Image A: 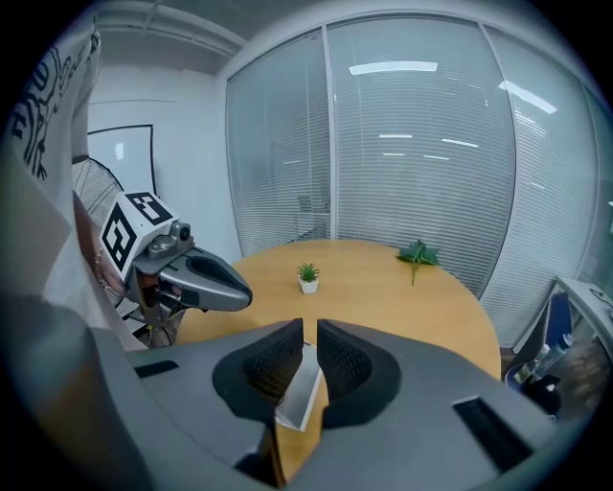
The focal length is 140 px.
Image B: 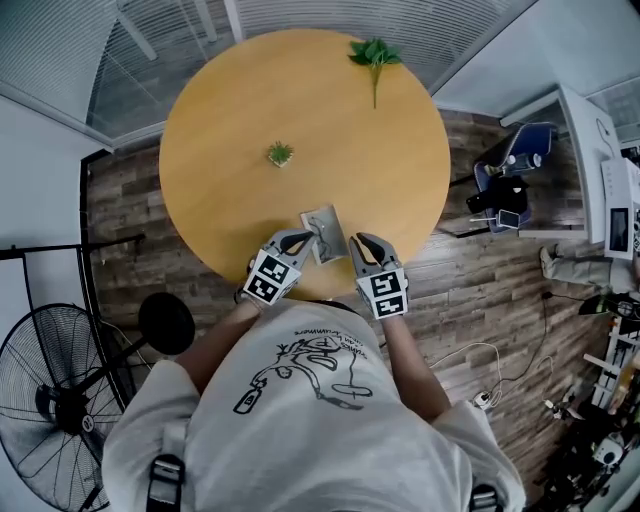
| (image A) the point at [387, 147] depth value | 69.3 cm |
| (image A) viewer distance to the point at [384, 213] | 83.0 cm |
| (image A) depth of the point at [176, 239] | 14.3 cm |
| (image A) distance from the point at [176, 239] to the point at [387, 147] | 102.4 cm |
